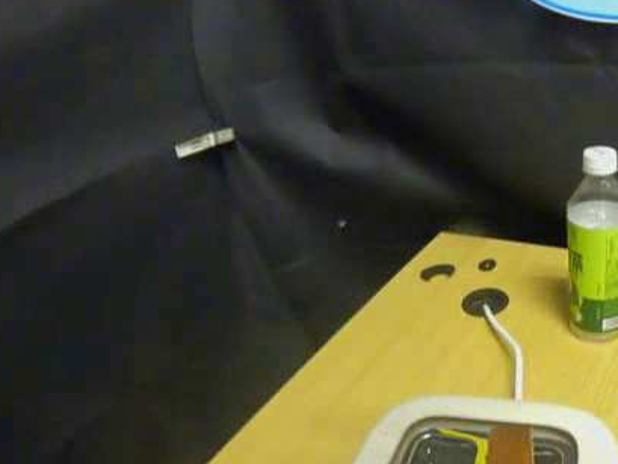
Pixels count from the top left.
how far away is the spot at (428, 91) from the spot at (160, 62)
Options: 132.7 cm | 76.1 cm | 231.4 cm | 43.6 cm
43.6 cm
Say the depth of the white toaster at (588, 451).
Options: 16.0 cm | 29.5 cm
16.0 cm
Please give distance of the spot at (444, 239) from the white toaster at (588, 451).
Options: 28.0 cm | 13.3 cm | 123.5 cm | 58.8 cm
58.8 cm
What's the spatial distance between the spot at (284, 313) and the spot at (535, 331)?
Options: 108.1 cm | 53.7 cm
53.7 cm
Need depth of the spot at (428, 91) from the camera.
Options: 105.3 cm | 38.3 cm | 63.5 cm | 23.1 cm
63.5 cm
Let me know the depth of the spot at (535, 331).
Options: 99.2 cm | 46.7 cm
46.7 cm
